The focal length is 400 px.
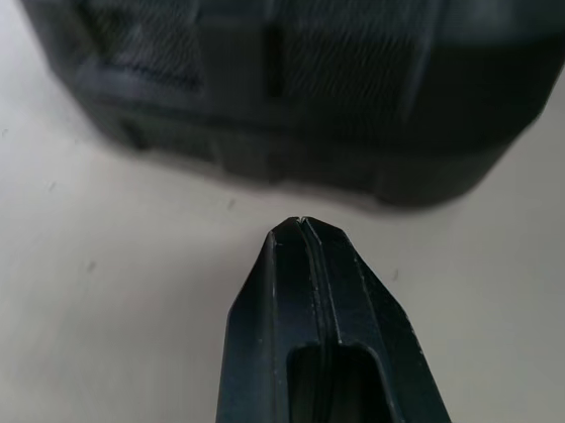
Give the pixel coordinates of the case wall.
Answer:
[299,59]

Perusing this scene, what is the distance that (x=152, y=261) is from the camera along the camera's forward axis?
9.6 cm

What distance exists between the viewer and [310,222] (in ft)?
0.276

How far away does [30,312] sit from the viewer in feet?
0.291

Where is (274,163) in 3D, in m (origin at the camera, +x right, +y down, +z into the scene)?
(-0.002, -0.012, 0.101)

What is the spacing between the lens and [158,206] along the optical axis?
0.105 meters

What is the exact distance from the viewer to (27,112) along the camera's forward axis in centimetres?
11.4

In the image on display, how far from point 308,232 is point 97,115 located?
6.2 cm

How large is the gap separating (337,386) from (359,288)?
0.016 metres

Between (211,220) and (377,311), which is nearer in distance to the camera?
(377,311)

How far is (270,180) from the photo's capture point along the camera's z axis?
0.110 metres

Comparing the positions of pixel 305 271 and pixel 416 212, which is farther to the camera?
pixel 416 212

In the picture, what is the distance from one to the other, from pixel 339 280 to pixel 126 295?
0.052m

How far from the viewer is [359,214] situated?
108 millimetres

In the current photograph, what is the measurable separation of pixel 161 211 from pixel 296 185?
3.7 centimetres

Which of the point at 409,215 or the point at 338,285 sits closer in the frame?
the point at 338,285

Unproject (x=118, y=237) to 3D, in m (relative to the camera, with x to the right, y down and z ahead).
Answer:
(-0.041, 0.007, 0.099)

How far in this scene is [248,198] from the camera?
0.353 feet
